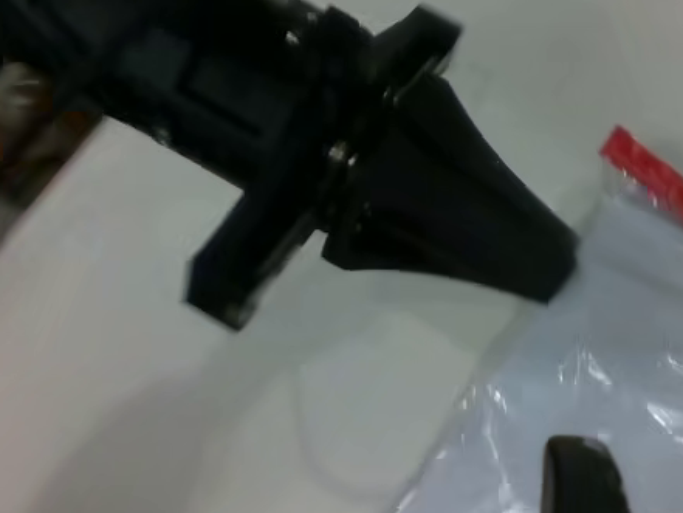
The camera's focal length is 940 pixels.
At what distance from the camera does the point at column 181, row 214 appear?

65.9 cm

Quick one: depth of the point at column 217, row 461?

51.0 cm

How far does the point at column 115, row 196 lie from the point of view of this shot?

73.0 cm

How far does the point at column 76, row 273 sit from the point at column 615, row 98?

42.0 cm

